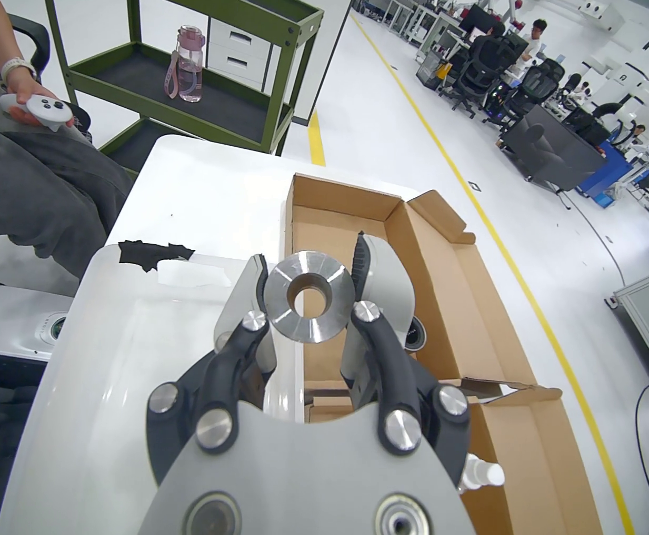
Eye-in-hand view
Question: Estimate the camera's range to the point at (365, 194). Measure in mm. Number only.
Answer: 460

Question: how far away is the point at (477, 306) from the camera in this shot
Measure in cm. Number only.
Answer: 51.1

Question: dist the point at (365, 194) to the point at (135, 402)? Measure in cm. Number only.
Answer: 43.7

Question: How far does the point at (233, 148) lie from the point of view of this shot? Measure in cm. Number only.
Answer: 49.9

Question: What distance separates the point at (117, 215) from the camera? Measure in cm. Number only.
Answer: 51.1

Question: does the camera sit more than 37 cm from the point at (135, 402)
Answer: no

